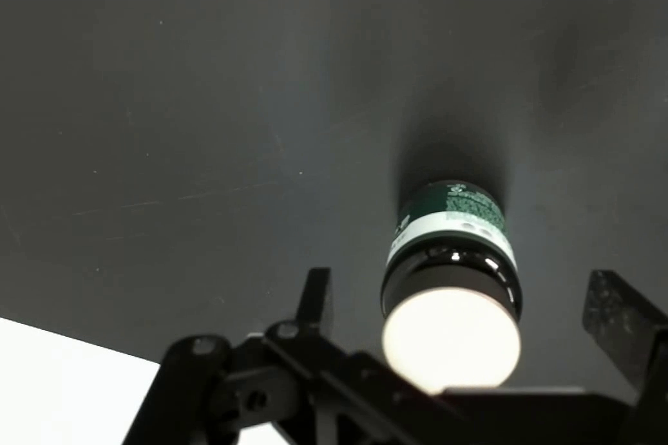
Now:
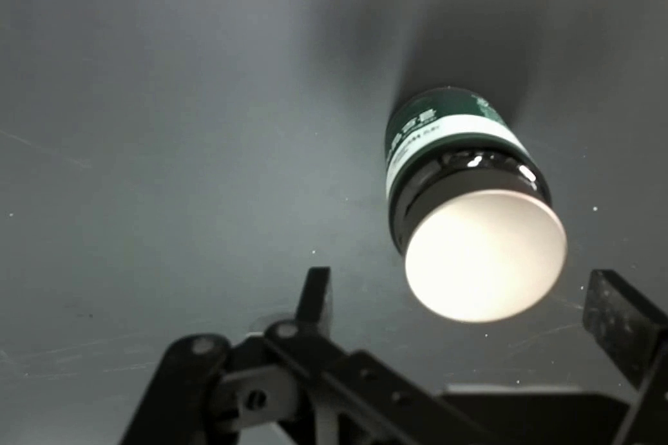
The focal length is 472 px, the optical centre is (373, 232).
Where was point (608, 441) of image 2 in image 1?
on the gripper
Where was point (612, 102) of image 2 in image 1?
out of view
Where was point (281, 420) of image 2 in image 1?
on the gripper
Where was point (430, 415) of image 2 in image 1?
on the gripper
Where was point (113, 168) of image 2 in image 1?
out of view
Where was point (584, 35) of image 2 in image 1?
out of view
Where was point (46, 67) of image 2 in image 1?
out of view
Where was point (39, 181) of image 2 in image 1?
out of view
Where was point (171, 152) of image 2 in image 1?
out of view
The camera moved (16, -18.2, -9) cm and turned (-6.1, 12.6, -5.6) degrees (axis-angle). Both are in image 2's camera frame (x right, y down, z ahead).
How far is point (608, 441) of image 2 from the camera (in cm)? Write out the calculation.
Match in image 1: it moves with the camera, so can't triangulate
Depth ≈ 8.3 cm
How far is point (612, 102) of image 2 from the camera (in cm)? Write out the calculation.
Match in image 1: out of view, so can't triangulate
Depth ≈ 25.2 cm
